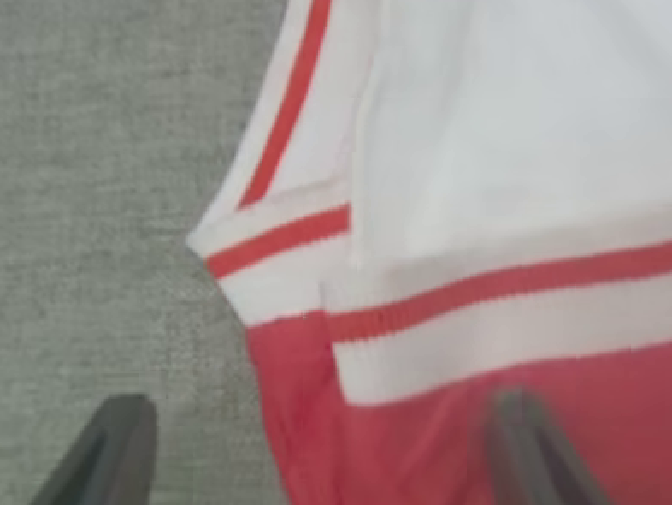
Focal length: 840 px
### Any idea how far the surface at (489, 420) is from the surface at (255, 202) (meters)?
about 0.051m

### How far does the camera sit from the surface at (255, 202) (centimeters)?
about 12.8cm

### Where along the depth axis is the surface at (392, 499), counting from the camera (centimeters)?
about 10.4cm

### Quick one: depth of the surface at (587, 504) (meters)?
about 0.082m

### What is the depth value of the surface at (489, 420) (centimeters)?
about 9.7cm

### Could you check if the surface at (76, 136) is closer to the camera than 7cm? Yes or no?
no

